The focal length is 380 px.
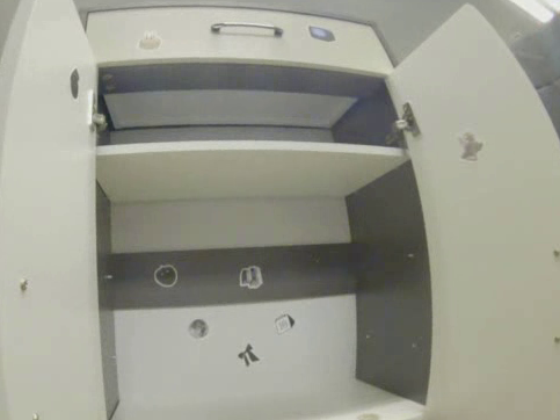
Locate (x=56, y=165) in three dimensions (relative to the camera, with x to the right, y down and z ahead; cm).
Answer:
(-20.2, -5.3, 29.7)

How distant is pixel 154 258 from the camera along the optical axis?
70.9cm

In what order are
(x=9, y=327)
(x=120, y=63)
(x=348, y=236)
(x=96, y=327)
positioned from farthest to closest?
(x=348, y=236) > (x=120, y=63) > (x=96, y=327) > (x=9, y=327)

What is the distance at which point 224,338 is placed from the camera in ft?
2.311

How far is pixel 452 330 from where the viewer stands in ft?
1.588

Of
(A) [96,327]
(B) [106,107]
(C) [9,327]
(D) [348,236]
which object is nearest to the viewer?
(C) [9,327]

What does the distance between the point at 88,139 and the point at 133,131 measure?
15.02 inches

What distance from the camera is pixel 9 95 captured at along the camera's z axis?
198 mm

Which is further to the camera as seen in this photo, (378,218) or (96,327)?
(378,218)

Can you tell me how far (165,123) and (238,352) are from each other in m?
0.583

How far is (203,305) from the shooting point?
711 millimetres

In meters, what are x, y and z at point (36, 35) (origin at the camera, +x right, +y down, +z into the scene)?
(-0.190, -0.184, 0.239)

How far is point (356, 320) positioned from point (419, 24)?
0.856 meters

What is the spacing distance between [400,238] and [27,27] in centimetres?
65.0

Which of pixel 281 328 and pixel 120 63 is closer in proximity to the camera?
pixel 120 63

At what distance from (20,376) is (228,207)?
0.639 metres

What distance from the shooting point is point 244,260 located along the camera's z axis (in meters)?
0.765

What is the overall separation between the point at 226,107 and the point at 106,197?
0.327 metres

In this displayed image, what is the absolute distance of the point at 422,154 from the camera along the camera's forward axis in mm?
577

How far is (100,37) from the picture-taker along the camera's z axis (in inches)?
20.21

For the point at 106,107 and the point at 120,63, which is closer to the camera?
the point at 120,63

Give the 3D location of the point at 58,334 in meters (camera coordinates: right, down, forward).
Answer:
(-0.183, 0.120, 0.255)

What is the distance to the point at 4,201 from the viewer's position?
18.5 centimetres
